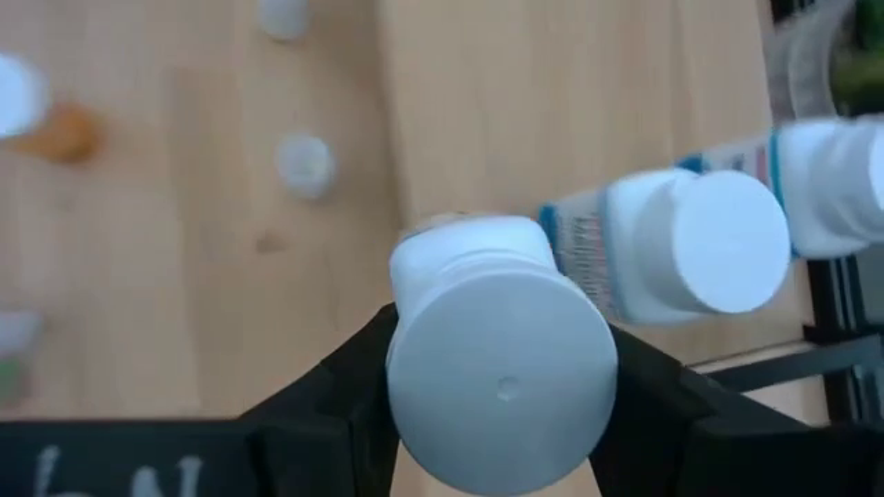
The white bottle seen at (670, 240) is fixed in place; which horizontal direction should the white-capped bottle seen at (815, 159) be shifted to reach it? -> left
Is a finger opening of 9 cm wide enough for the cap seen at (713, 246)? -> yep
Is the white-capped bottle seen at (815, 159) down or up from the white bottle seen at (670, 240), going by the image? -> up
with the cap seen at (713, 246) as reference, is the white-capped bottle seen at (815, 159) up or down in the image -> up
